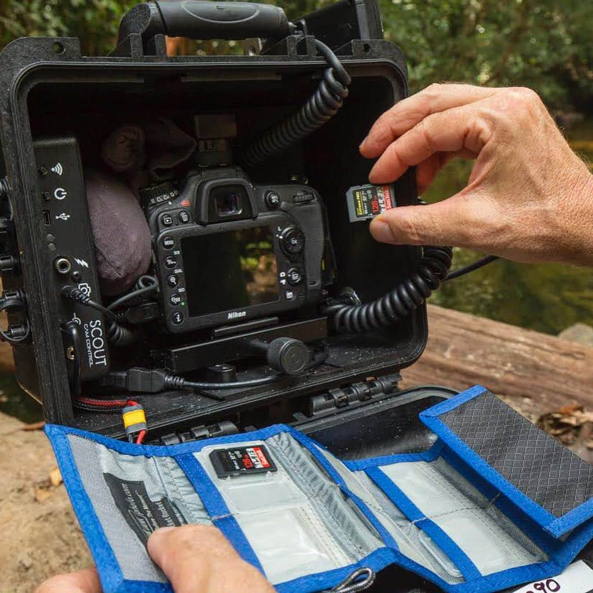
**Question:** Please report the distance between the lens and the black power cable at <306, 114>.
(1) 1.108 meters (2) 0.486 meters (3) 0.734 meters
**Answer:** (3)

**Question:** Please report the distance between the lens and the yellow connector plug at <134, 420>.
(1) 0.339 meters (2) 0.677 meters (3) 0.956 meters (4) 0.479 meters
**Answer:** (2)

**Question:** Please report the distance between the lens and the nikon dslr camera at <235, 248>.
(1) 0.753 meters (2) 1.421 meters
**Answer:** (1)

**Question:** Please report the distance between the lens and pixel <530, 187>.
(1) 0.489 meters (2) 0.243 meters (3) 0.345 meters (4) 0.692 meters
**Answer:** (4)

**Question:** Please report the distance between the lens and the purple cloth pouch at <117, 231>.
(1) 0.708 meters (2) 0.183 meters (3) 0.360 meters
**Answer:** (1)

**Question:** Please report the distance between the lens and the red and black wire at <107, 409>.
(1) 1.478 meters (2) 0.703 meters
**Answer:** (2)

